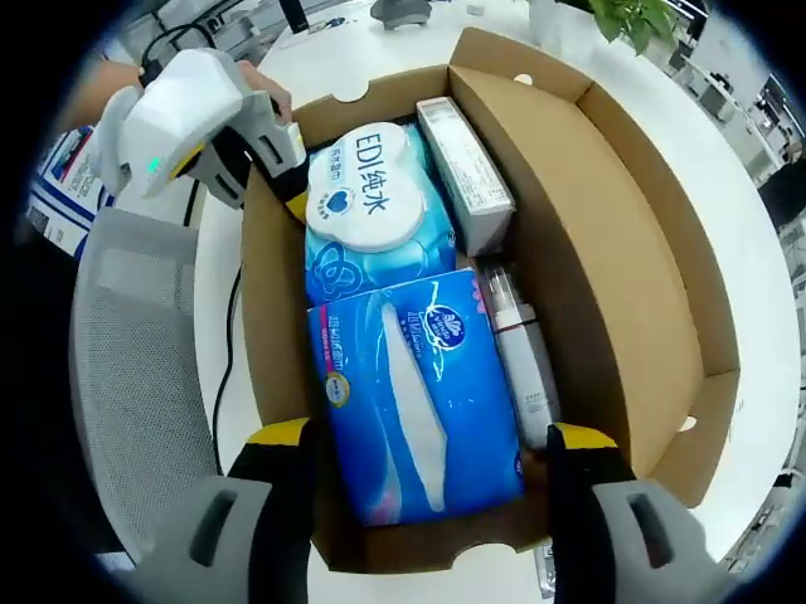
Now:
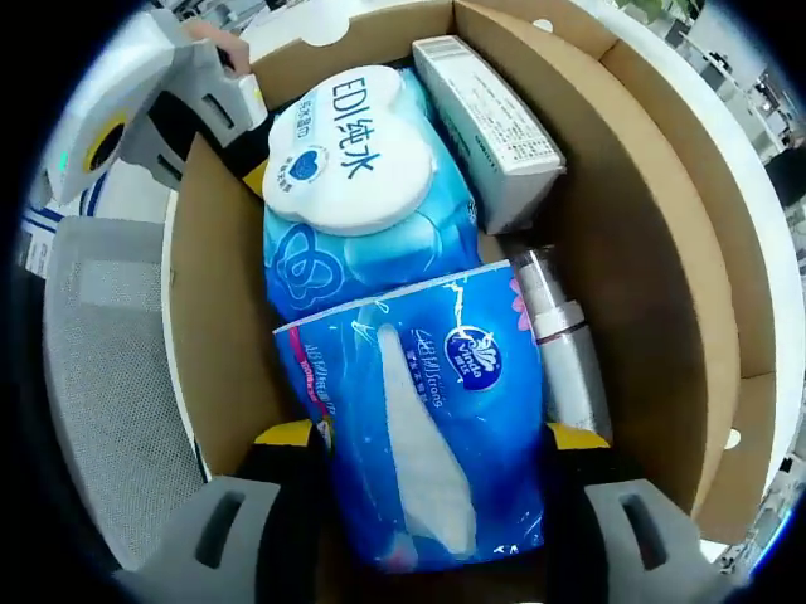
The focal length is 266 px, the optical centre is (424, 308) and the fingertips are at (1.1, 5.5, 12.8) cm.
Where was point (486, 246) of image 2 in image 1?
[463, 263]
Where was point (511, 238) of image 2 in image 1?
[487, 258]
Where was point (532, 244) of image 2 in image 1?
[502, 262]
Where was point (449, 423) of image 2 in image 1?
[428, 370]
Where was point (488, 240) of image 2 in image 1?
[466, 260]
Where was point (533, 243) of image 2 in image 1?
[503, 262]
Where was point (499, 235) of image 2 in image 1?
[476, 257]
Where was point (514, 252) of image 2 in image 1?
[486, 268]
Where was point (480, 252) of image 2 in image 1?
[457, 266]
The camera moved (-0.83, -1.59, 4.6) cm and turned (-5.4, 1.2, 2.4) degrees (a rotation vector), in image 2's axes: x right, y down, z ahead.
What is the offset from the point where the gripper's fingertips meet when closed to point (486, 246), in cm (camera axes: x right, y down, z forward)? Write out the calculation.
In image 1: (463, 263)
Lens distortion: too large to triangulate
Depth ≈ 13.7 cm
Right of the camera ≈ 3.3 cm
Down from the camera ≈ -3.3 cm
From the fingertips = (right, down, depth) - fingertips = (3.3, -3.3, 13.7) - (1.1, 5.5, 12.8) = (2.2, -8.8, 0.9) cm
Would closing now pinch that exact spot? no
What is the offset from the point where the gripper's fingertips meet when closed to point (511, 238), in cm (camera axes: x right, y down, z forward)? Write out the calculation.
In image 1: (487, 258)
Lens distortion: too large to triangulate
Depth ≈ 13.6 cm
Right of the camera ≈ 4.8 cm
Down from the camera ≈ -3.8 cm
From the fingertips = (right, down, depth) - fingertips = (4.8, -3.8, 13.6) - (1.1, 5.5, 12.8) = (3.7, -9.3, 0.8) cm
Would closing now pinch that exact spot? no
